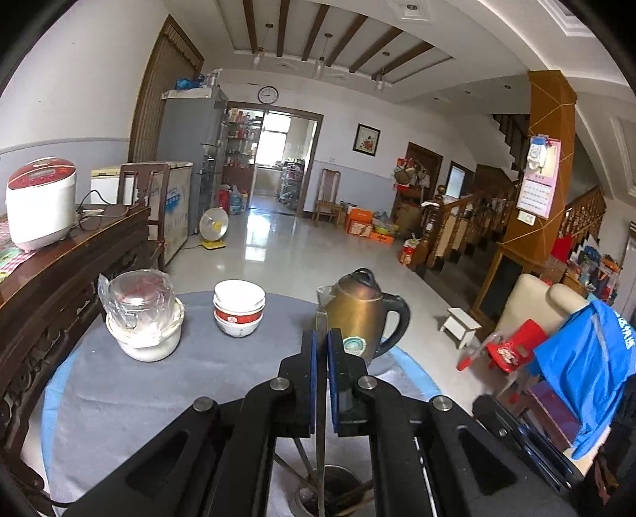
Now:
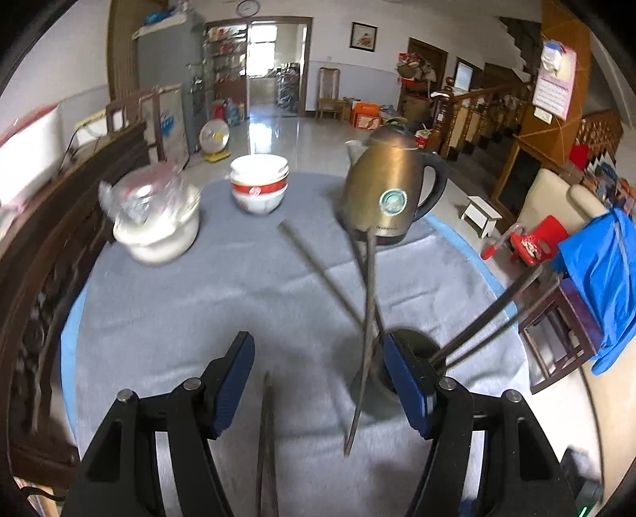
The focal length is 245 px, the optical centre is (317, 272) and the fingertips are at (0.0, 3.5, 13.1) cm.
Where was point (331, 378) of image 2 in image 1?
[276, 490]
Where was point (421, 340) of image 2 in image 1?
[344, 477]
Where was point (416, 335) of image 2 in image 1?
[344, 473]
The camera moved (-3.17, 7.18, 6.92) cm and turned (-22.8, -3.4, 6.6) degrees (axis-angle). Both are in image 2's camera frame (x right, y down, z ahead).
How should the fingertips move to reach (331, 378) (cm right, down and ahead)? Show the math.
In image 1: (276, 490)
Lens distortion: too large to triangulate
Depth by eye ≈ 28.6 cm
Right of the camera ≈ 1.7 cm
Down from the camera ≈ 13.2 cm
From the fingertips = (right, down, depth) - fingertips = (1.7, 13.2, 28.6) - (0.0, 3.5, 13.1) = (1.7, 9.7, 15.5) cm
Would the fingertips close on that exact spot? no
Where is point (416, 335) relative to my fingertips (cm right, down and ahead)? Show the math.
In image 1: (344, 473)
Lens distortion: noticeable, but triangulation still works here
Corrected for the turn = (344, 473) rotated by (22.8, 3.4, -6.6) degrees = (366, 342)
Parallax in x = 366 - 416 = -50 px
Pixels from centre = 366 - 317 = 49 px
Depth = (focal length * move right - pixels from centre * move ahead) / parallax = (245 * (-3.17) - 49 * 6.92) / (-50) = (-776.65 - 339.08) / (-50) = -1115.73 / (-50) = 22.3 cm
Right of the camera ≈ 9.8 cm
Down from the camera ≈ 6.3 cm
From the fingertips = (right, down, depth) - fingertips = (9.8, 6.3, 22.3) - (0.0, 3.5, 13.1) = (9.8, 2.8, 9.2) cm
Would the fingertips close on that exact spot? no
